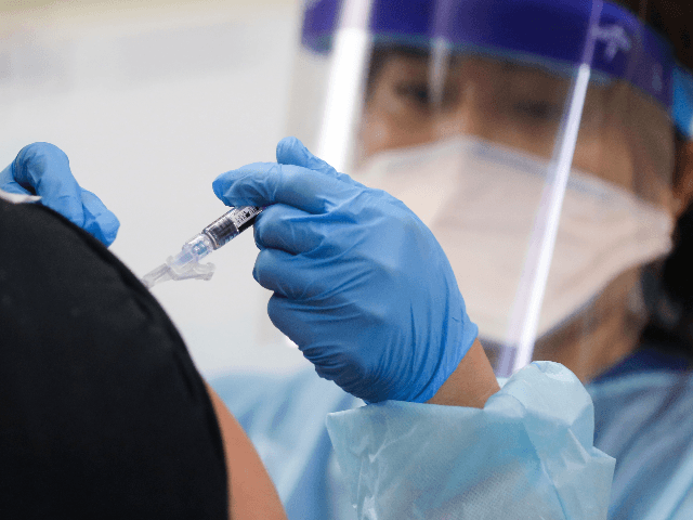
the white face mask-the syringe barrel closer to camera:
the syringe barrel
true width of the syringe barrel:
1 centimetre
